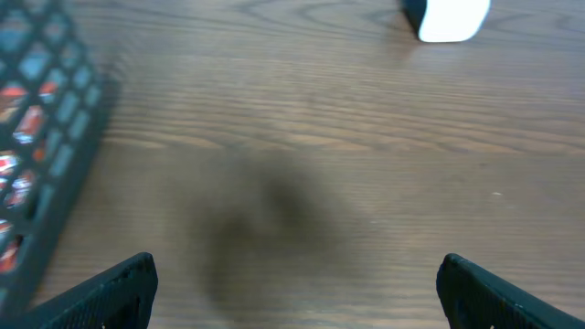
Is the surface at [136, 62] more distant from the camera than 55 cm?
no
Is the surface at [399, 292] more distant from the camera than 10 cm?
yes
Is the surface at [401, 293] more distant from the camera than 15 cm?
yes
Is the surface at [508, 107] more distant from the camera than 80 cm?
no
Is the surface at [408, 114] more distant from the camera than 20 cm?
yes
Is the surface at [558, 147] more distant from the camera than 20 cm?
yes
